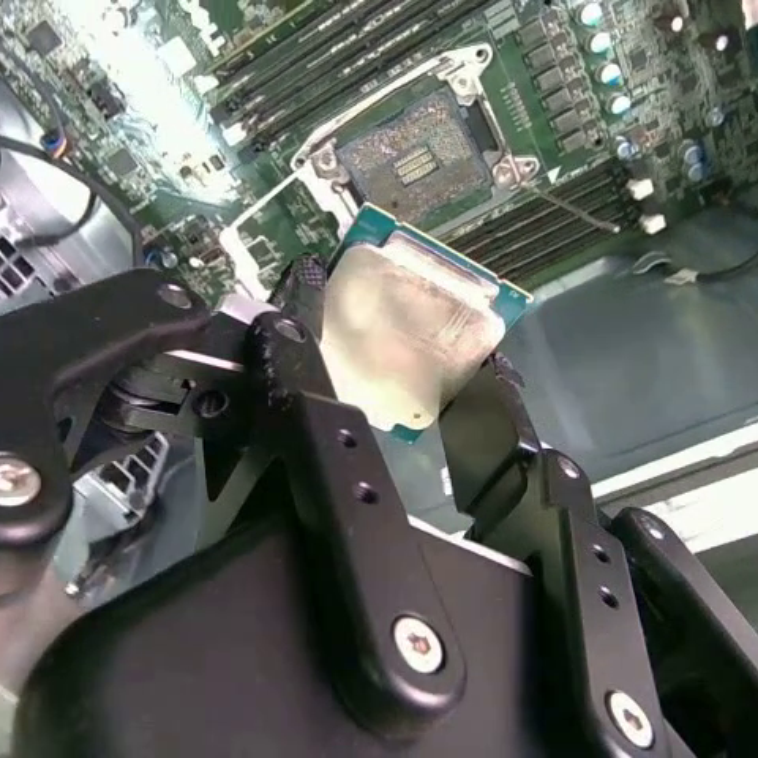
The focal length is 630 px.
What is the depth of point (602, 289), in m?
0.32
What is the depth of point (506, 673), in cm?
7.3
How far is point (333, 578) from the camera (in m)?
0.07
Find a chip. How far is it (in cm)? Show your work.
Pixel: (417, 165)
Opposite edges: (359, 192), (470, 135)
Apparent size = sqrt((470 - 359)**2 + (192 - 135)**2) = 125 px
Real size ~ 5.7 cm
Distance from the camera = focal length * real size / apparent size = 630 * 5.7 / 125 = 28.7 cm
